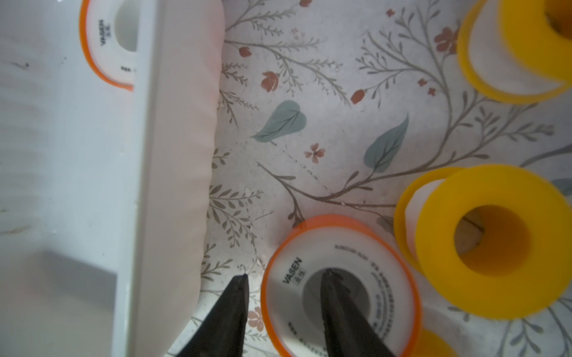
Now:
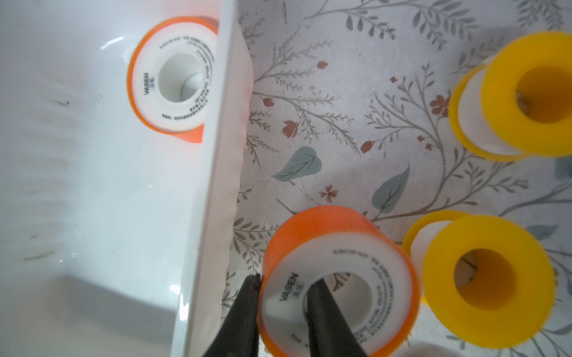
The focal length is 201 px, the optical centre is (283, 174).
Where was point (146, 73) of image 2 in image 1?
[101, 20]
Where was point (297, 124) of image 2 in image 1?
[277, 75]
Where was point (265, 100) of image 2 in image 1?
[241, 49]
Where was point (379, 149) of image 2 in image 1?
[373, 98]
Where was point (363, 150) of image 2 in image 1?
[353, 100]
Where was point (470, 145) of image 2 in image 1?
[483, 86]
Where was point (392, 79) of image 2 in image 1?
[389, 13]
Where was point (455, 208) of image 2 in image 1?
[462, 163]
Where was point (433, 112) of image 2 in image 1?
[438, 48]
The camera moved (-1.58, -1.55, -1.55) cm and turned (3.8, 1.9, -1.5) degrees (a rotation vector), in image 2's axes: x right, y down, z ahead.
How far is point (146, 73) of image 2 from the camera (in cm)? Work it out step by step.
In image 1: (101, 20)
Lens distortion: small, but non-square pixels can throw off triangulation
Depth by eye ≈ 13.1 cm
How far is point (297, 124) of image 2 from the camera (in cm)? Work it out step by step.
In image 1: (277, 75)
Lens distortion: small, but non-square pixels can throw off triangulation
Depth by eye ≈ 14.1 cm
